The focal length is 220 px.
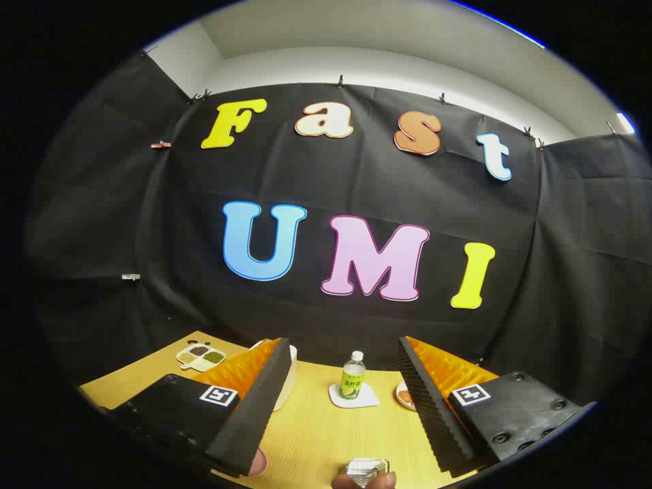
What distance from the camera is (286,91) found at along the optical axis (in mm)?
787

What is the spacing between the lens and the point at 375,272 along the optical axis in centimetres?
75.3

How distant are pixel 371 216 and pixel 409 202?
0.154 meters

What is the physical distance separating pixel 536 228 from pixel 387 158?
2.571 ft

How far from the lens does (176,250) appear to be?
0.858 metres

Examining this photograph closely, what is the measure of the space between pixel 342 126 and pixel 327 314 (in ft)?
2.737

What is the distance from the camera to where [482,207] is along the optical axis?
0.716 m

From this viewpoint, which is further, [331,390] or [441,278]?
[441,278]

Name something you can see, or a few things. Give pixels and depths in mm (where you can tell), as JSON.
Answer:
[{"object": "small plate", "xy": [405, 396]}, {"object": "white vessel", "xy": [288, 380]}, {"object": "small green-labelled bottle", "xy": [352, 375], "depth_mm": 485}, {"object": "wooden table", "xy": [316, 435]}]

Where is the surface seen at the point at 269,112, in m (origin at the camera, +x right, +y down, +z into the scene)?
(-0.266, -0.666, 0.795)

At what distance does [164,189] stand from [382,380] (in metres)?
1.339

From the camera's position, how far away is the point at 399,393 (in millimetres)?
511

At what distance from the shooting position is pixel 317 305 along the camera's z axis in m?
0.785

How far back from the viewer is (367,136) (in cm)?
75.6

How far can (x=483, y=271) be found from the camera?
0.721 meters

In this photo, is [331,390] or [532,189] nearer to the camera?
[331,390]

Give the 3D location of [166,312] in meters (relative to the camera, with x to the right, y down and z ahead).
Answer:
(-0.845, 0.382, 0.884)
